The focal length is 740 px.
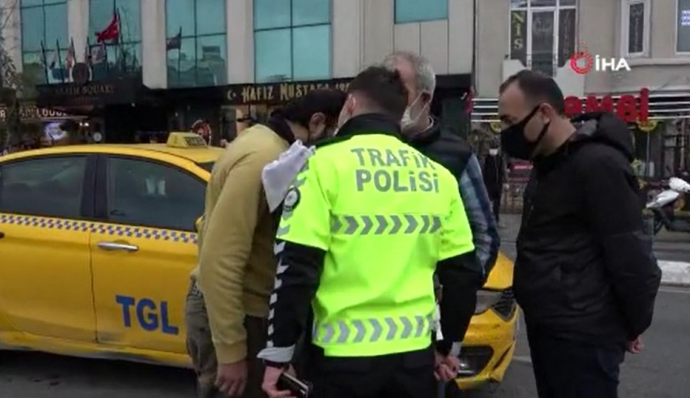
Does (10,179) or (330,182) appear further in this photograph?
(10,179)

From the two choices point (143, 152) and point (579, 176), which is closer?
point (579, 176)

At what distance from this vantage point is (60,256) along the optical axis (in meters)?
4.47

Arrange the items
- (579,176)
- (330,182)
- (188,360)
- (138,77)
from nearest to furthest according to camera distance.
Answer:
1. (330,182)
2. (579,176)
3. (188,360)
4. (138,77)

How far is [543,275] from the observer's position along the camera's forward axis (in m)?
2.63

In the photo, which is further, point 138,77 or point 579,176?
point 138,77

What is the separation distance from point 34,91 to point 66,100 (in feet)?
4.06

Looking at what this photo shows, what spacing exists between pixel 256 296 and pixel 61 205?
101 inches

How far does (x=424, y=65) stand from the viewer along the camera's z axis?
8.89 ft

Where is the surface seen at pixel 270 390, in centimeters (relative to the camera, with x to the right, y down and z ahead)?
(-21, 55, 212)

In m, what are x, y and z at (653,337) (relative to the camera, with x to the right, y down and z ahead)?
(2.55, 1.14, 6.12)

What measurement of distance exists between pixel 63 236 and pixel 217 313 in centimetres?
246

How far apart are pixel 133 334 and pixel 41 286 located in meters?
0.70

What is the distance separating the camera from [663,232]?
45.4ft

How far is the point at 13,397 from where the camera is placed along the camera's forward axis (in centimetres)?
458

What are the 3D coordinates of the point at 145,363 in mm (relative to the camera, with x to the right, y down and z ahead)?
(-1359, 1120, 5039)

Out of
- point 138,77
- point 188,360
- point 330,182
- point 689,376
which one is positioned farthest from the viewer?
point 138,77

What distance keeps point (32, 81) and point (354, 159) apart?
88.7ft

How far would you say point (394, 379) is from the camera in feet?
7.06

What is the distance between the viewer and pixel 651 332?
628 cm

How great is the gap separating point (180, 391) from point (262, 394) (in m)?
2.27

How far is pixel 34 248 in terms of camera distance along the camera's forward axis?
454 cm

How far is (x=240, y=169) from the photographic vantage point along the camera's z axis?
251 centimetres
